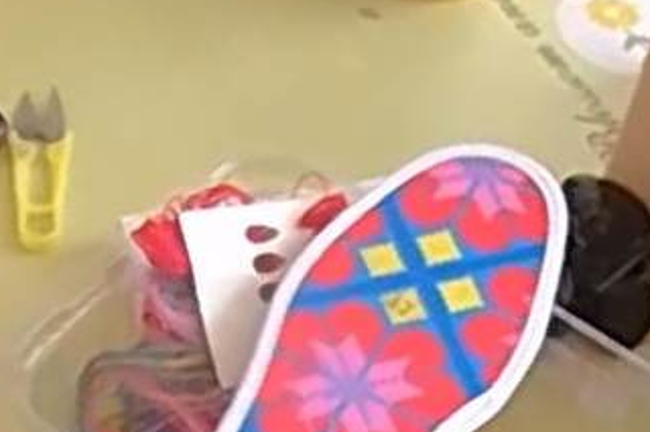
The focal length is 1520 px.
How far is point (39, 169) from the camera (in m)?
0.637
